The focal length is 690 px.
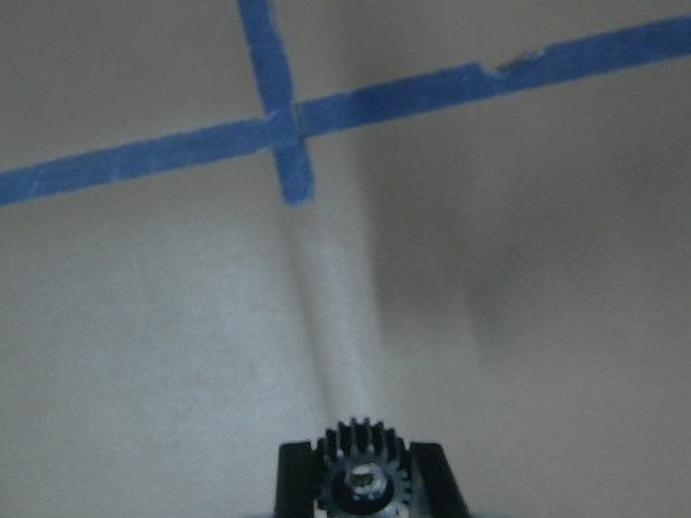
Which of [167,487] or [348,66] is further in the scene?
[167,487]

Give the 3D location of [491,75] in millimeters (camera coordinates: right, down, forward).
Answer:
(38, -48, 183)

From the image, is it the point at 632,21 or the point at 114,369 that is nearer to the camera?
the point at 632,21

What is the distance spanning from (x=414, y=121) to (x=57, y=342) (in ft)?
0.420

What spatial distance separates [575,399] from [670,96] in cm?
8.6

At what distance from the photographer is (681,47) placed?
0.178 metres

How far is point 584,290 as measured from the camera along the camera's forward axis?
19.5 centimetres

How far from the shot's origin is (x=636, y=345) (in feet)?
0.648

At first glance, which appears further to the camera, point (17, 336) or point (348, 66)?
point (17, 336)

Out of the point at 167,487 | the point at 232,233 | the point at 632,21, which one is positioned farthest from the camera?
the point at 167,487

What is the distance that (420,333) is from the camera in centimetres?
20.2

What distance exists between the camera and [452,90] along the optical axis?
7.27 inches

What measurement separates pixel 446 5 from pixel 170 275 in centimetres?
10.8

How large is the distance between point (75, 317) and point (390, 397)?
0.099m

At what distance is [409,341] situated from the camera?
203 millimetres

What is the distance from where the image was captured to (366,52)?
184 mm

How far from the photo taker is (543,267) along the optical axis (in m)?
0.194

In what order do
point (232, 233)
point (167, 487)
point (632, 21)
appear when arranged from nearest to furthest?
point (632, 21)
point (232, 233)
point (167, 487)

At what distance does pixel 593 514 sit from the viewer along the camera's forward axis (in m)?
0.211

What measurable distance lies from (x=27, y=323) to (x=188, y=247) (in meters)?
0.059

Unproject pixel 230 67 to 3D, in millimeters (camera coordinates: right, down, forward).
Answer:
(-32, -52, 188)

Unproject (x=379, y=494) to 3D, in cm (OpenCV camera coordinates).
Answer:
(0.7, 4.9, 14.6)
